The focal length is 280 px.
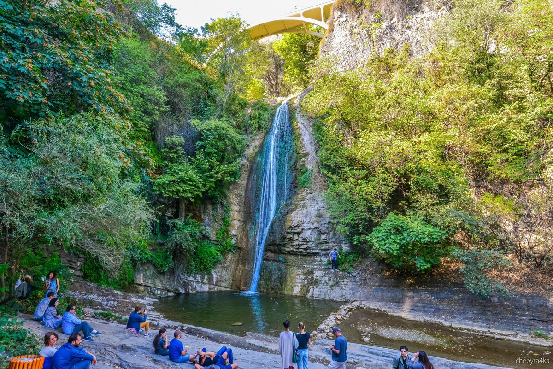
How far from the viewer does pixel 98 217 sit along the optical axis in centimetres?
687

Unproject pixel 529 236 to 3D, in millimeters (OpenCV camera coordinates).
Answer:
(9253, 1906, 10117)

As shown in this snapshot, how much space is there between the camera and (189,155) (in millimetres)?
16922

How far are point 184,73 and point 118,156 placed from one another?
570 inches

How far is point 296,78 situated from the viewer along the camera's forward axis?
28672 millimetres

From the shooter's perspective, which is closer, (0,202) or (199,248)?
(0,202)

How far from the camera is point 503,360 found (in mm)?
6664

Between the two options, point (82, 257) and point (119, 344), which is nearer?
point (119, 344)

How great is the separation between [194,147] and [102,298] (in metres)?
9.90

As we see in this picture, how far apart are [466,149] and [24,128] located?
51.1ft

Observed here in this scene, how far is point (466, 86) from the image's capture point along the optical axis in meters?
12.4

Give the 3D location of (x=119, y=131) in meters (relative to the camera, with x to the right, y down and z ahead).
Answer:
(-4.83, -1.63, 8.48)

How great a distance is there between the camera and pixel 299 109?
2178cm

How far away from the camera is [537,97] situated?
10758mm

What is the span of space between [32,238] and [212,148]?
1078 centimetres

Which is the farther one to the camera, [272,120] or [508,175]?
[272,120]

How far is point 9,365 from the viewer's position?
3.67 meters

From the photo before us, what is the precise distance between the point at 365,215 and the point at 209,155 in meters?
9.84

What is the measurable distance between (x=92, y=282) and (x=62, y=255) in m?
1.59

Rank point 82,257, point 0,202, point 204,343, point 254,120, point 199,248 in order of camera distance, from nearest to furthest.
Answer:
point 0,202 → point 204,343 → point 82,257 → point 199,248 → point 254,120

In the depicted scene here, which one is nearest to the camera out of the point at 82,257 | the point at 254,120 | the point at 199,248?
the point at 82,257

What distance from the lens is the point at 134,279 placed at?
42.6 ft

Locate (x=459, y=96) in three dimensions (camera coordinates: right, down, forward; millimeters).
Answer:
(8181, -3952, 12344)
